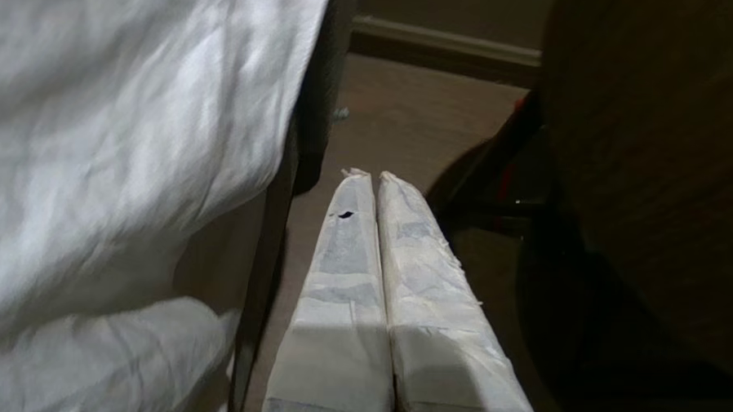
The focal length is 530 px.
**Question:** Estimate the distance between the camera and the white bedsheet at (46, 161).
**Answer:** Close to 13.4 centimetres.

**Question:** Tell me the distance from the viewpoint to point (137, 349).
**Answer:** Approximately 17.7 centimetres.

**Question:** how far away is the white bedsheet at (46, 161) from point (362, 107)
**Answer:** Somewhere around 75.2 centimetres.

